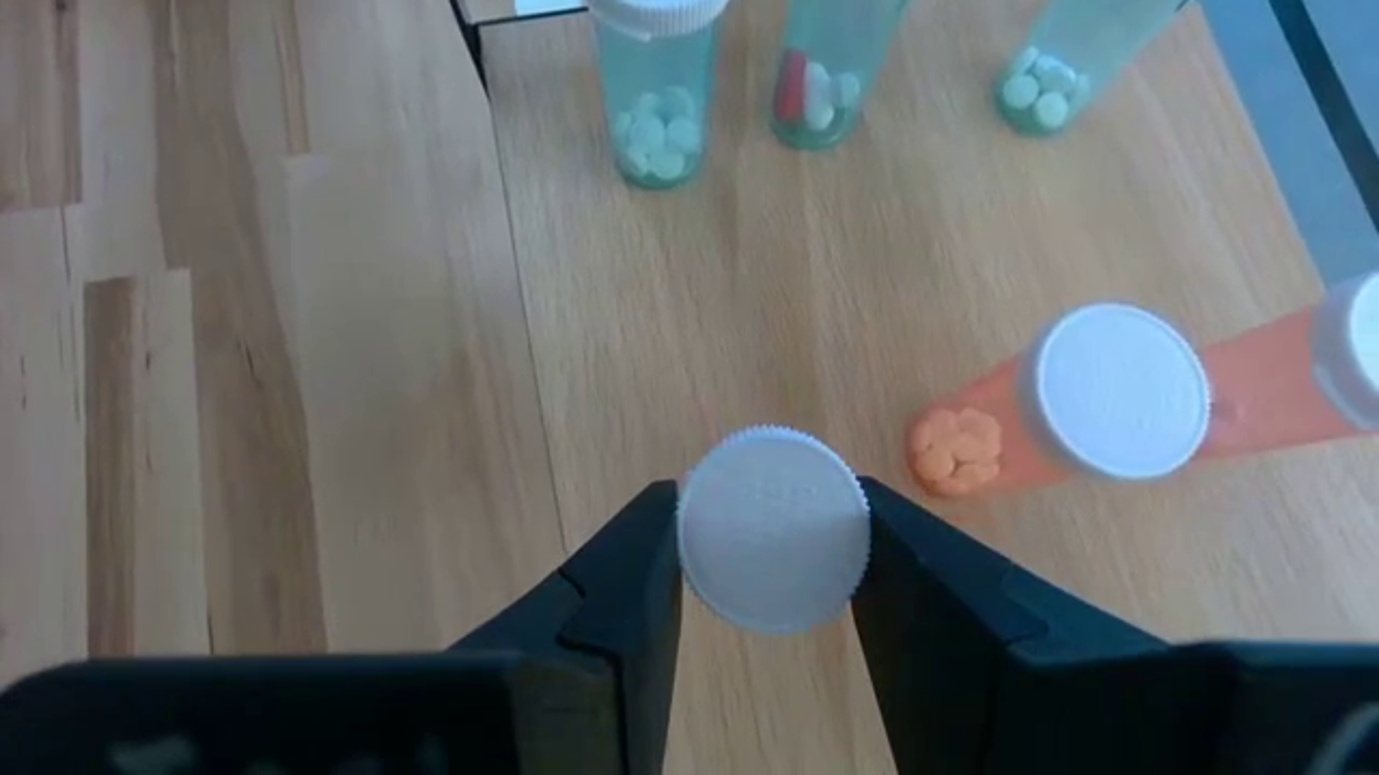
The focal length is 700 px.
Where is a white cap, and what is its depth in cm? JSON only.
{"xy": [770, 530], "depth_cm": 9.3}
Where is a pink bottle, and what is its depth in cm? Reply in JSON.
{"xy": [1121, 392], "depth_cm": 10.0}
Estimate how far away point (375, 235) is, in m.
0.319
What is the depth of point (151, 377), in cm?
29.7
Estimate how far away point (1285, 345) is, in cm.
11.7
